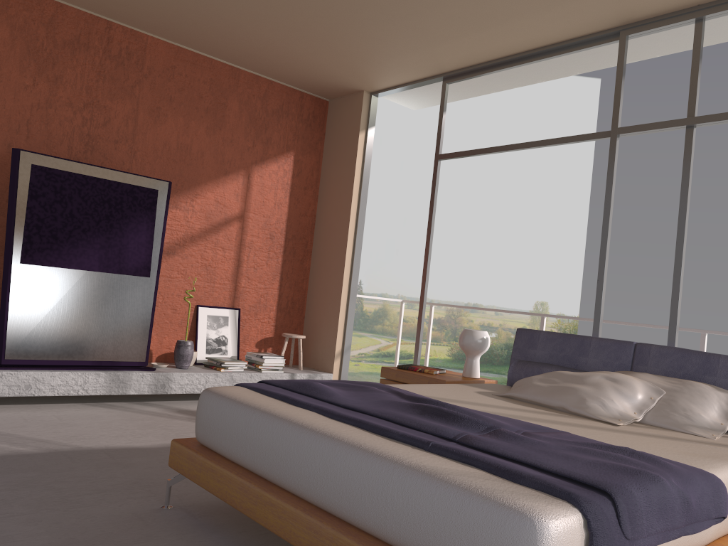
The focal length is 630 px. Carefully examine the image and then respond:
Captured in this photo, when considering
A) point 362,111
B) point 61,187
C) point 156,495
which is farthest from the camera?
point 362,111

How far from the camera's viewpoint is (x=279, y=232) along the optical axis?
21.3ft

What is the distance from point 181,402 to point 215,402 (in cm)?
289

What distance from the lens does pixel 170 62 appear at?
568 centimetres

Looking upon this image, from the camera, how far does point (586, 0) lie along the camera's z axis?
417 centimetres

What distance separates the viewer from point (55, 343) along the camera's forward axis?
15.4 ft

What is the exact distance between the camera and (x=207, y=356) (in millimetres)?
5915

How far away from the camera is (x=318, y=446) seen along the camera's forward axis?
2145mm

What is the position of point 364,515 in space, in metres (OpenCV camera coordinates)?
(0.00, 0.74, 1.94)

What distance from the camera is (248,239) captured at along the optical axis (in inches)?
247

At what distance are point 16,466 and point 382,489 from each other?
2.27 m

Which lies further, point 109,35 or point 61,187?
point 109,35

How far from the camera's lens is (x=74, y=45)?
5134 millimetres

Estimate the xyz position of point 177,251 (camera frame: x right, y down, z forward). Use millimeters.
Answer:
(-1712, -199, 5784)

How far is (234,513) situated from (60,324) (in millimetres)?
2583

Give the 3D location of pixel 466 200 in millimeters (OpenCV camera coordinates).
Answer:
(3807, -2693, 23526)

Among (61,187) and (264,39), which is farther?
(264,39)

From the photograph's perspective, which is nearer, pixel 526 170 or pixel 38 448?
pixel 38 448

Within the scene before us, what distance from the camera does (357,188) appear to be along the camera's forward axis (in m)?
6.41

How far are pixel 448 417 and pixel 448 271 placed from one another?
21.2 metres

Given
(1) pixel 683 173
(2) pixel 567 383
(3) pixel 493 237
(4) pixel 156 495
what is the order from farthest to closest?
(3) pixel 493 237 > (1) pixel 683 173 > (2) pixel 567 383 > (4) pixel 156 495

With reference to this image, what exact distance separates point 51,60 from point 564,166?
21315mm

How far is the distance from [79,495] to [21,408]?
6.52 feet
